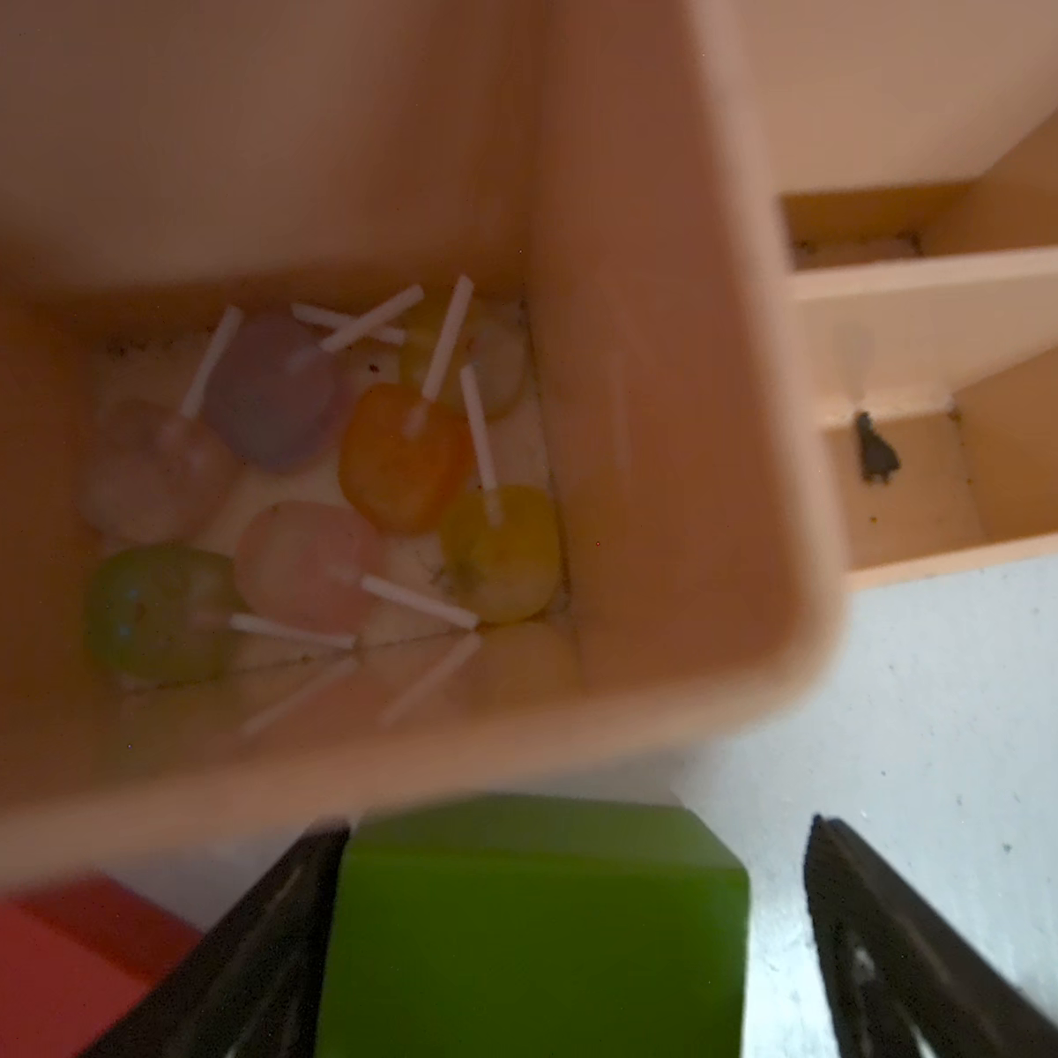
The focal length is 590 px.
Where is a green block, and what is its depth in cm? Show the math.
Position in the image: (539, 923)
Edges: (332, 927), (746, 927)
Span in pixels = 746 - 332 = 414 px
Actual span ≈ 5.7 cm
Distance = focal length · actual span / span in pixels = 590 · 5.7 / 414 = 8.1 cm
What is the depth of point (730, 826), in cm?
11.8
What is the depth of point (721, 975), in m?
0.08
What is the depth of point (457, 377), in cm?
10.9
